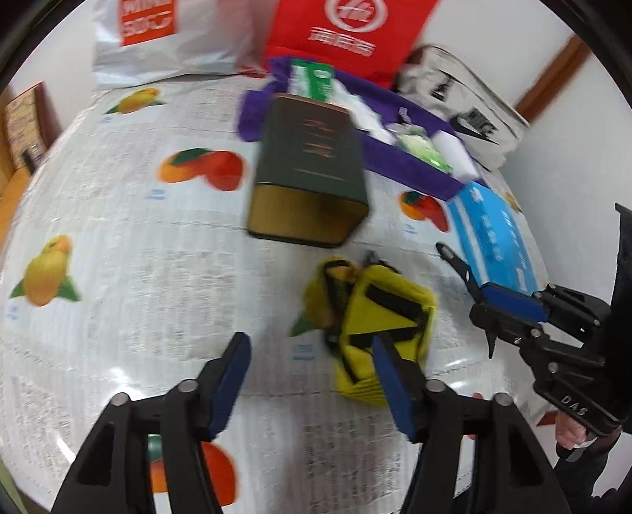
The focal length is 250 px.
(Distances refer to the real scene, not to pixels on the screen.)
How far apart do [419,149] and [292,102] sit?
190 mm

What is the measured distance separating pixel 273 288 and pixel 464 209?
252 millimetres

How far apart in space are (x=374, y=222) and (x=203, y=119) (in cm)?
22.0

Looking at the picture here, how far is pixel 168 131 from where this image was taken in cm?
20.7

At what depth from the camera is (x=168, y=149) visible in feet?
0.644

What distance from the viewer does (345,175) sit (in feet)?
0.514

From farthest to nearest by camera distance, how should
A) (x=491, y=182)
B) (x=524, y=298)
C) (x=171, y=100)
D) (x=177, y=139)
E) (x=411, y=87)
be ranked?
(x=491, y=182)
(x=411, y=87)
(x=171, y=100)
(x=177, y=139)
(x=524, y=298)

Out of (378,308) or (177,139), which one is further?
(177,139)

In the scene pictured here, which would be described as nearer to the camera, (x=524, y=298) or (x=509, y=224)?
(x=524, y=298)

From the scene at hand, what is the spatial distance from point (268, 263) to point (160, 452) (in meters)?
0.157

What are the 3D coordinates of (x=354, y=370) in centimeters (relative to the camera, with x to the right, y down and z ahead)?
(2.5, 7.3, 14.7)

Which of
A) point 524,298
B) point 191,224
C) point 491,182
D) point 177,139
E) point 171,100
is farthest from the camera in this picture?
point 491,182

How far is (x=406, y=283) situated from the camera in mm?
185

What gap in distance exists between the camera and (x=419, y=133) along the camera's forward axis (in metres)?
0.307

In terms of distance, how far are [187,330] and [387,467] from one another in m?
0.179

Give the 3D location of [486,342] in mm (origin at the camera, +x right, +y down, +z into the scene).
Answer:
(194, 92, 219)

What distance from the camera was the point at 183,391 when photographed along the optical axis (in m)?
0.065

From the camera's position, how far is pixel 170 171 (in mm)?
187

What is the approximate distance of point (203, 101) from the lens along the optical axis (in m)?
0.243

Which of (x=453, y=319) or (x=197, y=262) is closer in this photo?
(x=197, y=262)

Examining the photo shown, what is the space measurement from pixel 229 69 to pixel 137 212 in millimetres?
268

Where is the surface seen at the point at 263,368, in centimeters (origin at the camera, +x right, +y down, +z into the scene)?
(-3.3, 7.1, 14.5)

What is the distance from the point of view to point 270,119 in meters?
0.165
